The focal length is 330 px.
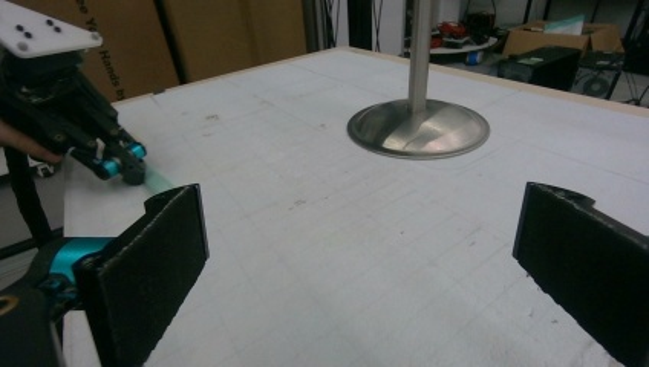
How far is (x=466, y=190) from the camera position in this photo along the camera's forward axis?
25.5cm

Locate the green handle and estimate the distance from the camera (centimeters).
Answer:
[159,181], 31.3 centimeters

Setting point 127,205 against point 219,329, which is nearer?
point 219,329

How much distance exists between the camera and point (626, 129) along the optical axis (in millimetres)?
311

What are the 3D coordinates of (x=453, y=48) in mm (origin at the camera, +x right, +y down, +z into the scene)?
(1034, -1077, 2639)

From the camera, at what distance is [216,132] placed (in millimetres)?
400

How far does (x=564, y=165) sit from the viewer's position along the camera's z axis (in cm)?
27.0

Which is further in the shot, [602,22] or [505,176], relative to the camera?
[602,22]

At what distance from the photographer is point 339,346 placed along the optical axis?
160 millimetres

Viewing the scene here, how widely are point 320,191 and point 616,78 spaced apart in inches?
68.68

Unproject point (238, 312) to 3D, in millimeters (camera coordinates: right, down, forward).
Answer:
(-47, 71, 182)

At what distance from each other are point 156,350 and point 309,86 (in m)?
0.429

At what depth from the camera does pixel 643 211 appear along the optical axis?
21.7 cm

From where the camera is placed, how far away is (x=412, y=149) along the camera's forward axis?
30.7 centimetres

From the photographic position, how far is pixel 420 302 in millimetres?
176

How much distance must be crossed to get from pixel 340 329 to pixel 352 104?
0.320m

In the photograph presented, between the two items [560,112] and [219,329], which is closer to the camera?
[219,329]

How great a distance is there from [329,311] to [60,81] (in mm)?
293
